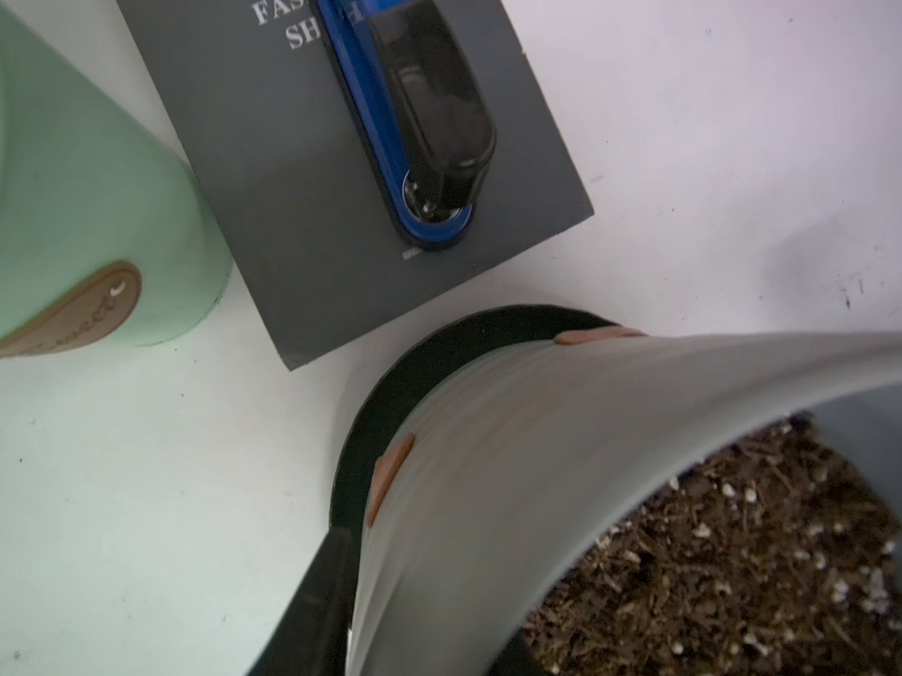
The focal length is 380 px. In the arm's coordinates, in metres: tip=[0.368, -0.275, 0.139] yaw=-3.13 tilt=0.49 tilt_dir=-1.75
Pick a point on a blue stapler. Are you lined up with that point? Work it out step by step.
Blue stapler: pixel (424, 120)
Going straight down, the gripper lands at: (377, 436)
Offset right in the picture ≈ 0.012 m
Offset up in the picture ≈ 0.119 m
Picture right, in the arm's axes = (cos(yaw), sin(yaw)) = (cos(-3.13), sin(-3.13)) = (-1.000, -0.012)
Picture up, in the arm's axes = (-sin(yaw), cos(yaw)) = (0.012, -1.000)
Move = offset right × picture right + offset up × picture up = 0.012 × (-1.000, -0.012) + 0.119 × (0.012, -1.000) = (-0.011, -0.119) m
Target = tip + move = (0.368, -0.275) + (-0.011, -0.119) = (0.357, -0.394) m
Length of the move = √((-0.011)² + (-0.119)²) = 0.120 m
Lined up (within 0.02 m)? 0.120 ≥ 0.02, so no
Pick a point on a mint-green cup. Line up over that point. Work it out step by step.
Mint-green cup: pixel (22, 188)
Going straight down, the gripper lands at: (377, 436)
Offset right in the picture ≈ -0.089 m
Offset up in the picture ≈ 0.083 m
Picture right, in the arm's axes = (cos(yaw), sin(yaw)) = (cos(-3.13), sin(-3.13)) = (-1.000, -0.012)
Picture up, in the arm's axes = (-sin(yaw), cos(yaw)) = (0.012, -1.000)
Move = offset right × picture right + offset up × picture up = -0.089 × (-1.000, -0.012) + 0.083 × (0.012, -1.000) = (0.090, -0.082) m
Target = tip + move = (0.368, -0.275) + (0.090, -0.082) = (0.458, -0.357) m
Length of the move = √(0.090² + (-0.082)²) = 0.122 m
Already lined up (within 0.02 m)? 0.122 ≥ 0.02, so no
